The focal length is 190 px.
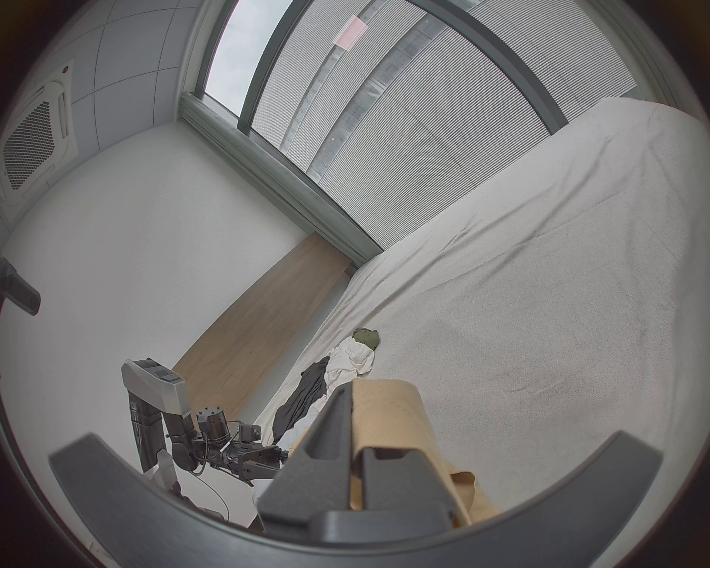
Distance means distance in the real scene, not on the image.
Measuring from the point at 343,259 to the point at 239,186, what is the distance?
1.079 meters

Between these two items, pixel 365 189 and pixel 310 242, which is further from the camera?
pixel 310 242

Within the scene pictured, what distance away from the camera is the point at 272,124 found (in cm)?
117.1

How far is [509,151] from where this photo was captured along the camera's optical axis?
70.6cm

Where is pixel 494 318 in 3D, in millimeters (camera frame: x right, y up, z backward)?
(246, -59, -287)

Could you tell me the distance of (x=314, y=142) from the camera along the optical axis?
1.164 meters

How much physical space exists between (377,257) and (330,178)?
68.5 cm

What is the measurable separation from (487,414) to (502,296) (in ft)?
0.698

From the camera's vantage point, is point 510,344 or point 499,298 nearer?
point 510,344

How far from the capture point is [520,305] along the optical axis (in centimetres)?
25.6

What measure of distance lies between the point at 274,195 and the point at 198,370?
1.315 metres

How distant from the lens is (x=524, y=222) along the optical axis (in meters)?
0.362

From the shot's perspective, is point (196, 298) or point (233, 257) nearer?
point (196, 298)

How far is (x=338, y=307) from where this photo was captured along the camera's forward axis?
118.3cm

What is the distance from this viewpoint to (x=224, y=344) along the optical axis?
0.854 meters

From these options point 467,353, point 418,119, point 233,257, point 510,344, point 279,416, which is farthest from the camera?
point 233,257

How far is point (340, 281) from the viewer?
1.528 m

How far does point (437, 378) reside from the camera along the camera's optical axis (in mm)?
303

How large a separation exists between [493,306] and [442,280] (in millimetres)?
207

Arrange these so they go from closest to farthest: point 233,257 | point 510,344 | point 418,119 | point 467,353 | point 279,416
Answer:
point 510,344, point 467,353, point 279,416, point 418,119, point 233,257

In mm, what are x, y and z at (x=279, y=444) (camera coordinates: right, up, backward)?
(-218, -466, -436)

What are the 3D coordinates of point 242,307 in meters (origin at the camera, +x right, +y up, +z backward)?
(-0.636, -0.129, -0.986)

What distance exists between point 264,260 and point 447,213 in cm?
116.9
